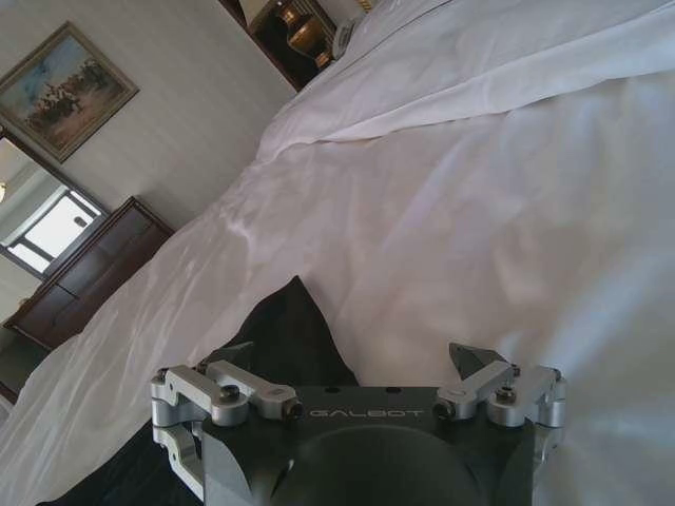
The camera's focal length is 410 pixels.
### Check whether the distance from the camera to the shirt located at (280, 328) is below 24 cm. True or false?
False

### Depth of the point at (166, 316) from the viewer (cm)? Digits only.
65.8

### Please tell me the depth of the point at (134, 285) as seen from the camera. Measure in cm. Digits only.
128.2

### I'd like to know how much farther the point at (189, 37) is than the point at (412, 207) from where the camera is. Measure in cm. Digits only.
283.8

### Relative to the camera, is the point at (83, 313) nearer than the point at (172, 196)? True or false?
True

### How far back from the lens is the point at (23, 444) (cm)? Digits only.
74.1

